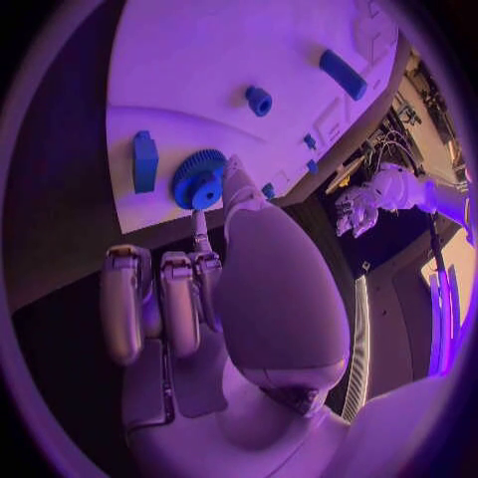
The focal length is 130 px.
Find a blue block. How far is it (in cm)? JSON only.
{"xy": [145, 162], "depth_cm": 5.3}
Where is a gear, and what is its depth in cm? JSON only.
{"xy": [199, 179], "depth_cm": 10.5}
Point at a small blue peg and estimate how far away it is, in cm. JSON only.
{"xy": [259, 100], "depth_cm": 6.0}
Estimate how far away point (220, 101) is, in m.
0.062
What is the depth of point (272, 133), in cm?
11.3
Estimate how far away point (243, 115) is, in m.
0.079
